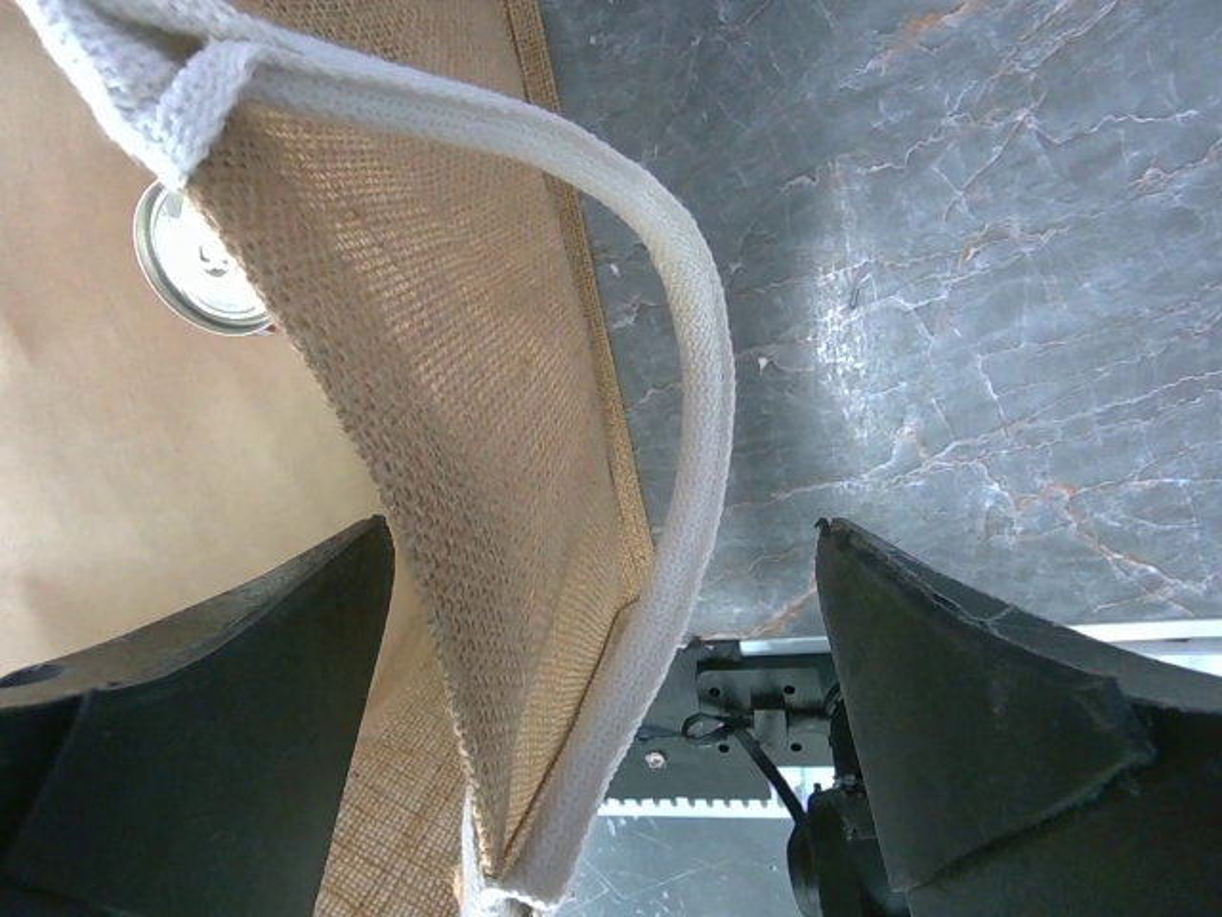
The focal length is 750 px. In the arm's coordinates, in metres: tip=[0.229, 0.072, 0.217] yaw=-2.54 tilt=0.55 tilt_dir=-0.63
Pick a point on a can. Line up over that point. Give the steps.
Can: pixel (197, 277)
Spot straight below the gripper: (696, 336)
Error right in the image: about -0.156 m
Error up in the image: about 0.037 m
Image right, in the arm's axes = (cos(yaw), sin(yaw)) = (cos(-2.54), sin(-2.54)) = (-0.824, -0.566)
Image up, in the arm's axes = (-sin(yaw), cos(yaw)) = (0.566, -0.824)
Move = error right * image right + error up * image up = -0.156 * (-0.824, -0.566) + 0.037 * (0.566, -0.824) = (0.149, 0.058) m
Target = tip + move = (0.229, 0.072) + (0.149, 0.058) = (0.378, 0.130) m
Distance to move = sqrt(0.149^2 + 0.058^2) = 0.160 m
Lined up already (within 0.02 m)? 0.160 >= 0.02, so no
